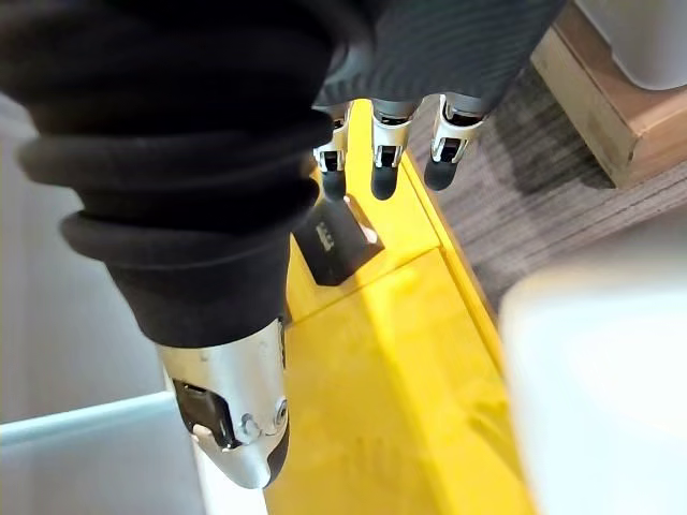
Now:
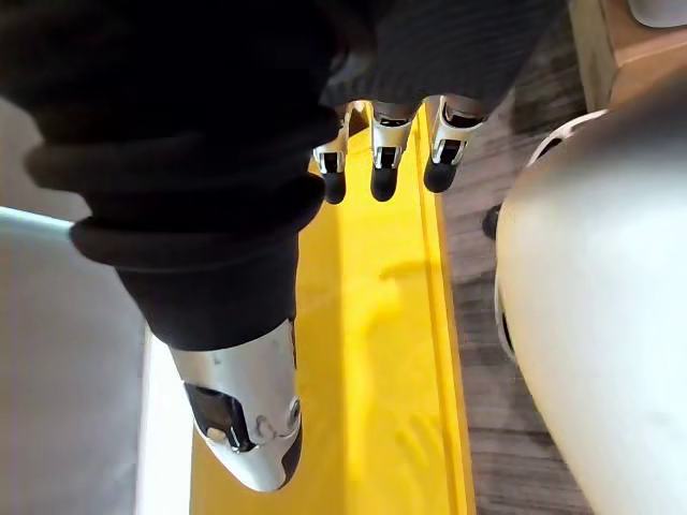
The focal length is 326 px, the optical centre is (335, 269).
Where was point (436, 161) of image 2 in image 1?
on the gripper
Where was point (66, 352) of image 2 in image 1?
out of view
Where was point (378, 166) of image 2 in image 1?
on the gripper
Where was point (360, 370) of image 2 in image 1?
out of view
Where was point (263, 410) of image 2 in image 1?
on the gripper
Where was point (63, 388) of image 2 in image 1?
out of view
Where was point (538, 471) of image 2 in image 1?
out of view
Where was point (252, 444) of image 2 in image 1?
on the gripper
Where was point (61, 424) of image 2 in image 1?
out of view
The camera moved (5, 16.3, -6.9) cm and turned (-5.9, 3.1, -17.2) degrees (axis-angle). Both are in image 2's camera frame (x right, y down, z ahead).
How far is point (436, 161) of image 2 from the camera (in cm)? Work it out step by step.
In image 1: it moves with the camera, so can't triangulate
Depth ≈ 15.3 cm
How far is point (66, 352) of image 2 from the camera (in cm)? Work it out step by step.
In image 1: out of view, so can't triangulate
Depth ≈ 67.7 cm
